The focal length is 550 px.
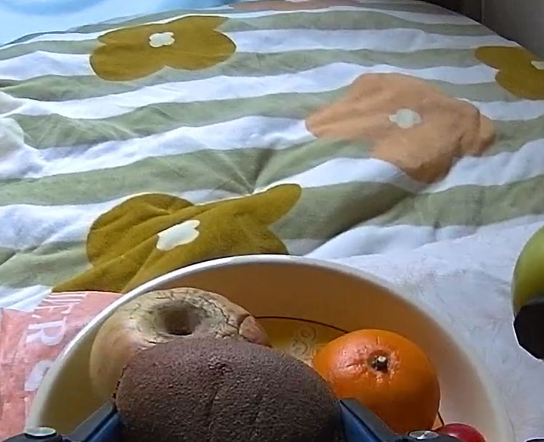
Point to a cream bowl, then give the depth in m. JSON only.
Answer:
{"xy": [450, 365], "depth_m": 0.231}

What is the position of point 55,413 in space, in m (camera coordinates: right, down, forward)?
(-0.089, 0.078, 0.203)

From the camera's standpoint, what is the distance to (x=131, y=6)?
4.418ft

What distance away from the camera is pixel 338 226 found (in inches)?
24.38

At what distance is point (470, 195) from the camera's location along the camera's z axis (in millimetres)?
694

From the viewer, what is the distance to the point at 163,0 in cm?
137.2

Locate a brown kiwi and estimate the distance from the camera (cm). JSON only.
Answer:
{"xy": [230, 429], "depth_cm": 11.7}

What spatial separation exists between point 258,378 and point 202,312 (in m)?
0.09

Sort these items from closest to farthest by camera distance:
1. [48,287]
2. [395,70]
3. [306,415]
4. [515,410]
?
[306,415]
[515,410]
[48,287]
[395,70]

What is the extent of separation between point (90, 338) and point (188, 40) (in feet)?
2.76

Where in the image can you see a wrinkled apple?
(170, 323)

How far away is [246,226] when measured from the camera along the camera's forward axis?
60.1 centimetres

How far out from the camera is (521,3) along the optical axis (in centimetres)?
122.7

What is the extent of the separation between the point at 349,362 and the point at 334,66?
0.79 m

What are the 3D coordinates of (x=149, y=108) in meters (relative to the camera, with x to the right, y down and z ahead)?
(-0.186, -0.175, 0.818)

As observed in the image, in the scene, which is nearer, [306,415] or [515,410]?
[306,415]

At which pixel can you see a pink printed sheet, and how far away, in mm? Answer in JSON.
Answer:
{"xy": [17, 357], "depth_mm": 253}

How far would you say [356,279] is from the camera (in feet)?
0.86

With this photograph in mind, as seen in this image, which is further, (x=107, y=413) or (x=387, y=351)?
(x=387, y=351)

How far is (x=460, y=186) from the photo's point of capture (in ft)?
2.32

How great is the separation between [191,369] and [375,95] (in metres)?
0.79

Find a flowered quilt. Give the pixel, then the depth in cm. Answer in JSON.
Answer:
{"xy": [170, 129], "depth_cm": 77.7}
